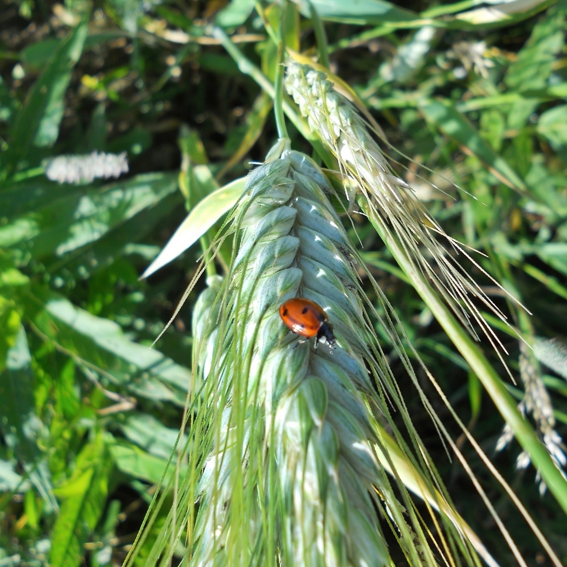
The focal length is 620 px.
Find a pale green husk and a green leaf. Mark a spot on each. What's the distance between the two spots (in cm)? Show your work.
Pale green husk: pixel (389, 196), depth ≈ 13.0 cm
Green leaf: pixel (80, 214), depth ≈ 20.6 cm
Gap across the image ≈ 9.2 cm
Depth gap = 20.6 − 13.0 = 7.6 cm
Distance = √(gap across the image² + depth gap²) = √(9.2² + 7.6²) = 11.9 cm
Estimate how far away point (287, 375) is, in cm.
11.8
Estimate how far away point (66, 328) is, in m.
0.192
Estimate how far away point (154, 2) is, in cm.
24.1
